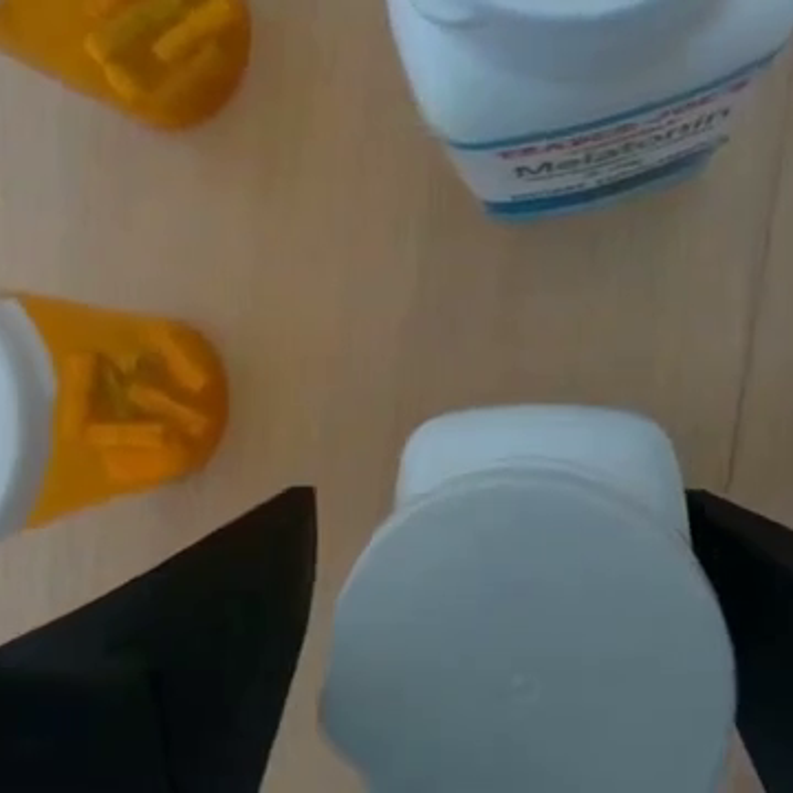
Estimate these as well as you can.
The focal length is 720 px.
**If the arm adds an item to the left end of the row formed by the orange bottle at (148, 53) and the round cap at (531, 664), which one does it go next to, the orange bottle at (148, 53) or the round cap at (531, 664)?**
the orange bottle

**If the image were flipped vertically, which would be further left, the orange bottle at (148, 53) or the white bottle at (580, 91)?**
the orange bottle

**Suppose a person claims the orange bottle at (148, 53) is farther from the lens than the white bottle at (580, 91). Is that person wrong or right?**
right

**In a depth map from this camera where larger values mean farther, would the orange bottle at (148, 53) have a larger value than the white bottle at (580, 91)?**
yes

